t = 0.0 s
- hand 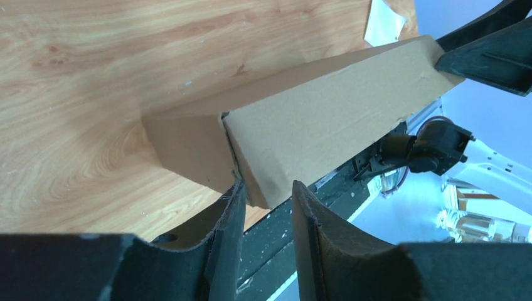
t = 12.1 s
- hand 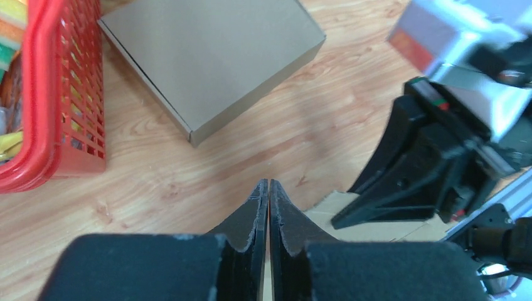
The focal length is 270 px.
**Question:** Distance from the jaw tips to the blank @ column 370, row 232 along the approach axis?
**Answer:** Around 16mm to go.

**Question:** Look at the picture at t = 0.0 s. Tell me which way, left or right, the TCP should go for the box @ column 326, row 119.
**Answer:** I'd say right.

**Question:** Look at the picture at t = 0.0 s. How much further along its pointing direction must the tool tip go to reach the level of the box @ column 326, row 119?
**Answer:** About 52mm along the axis.

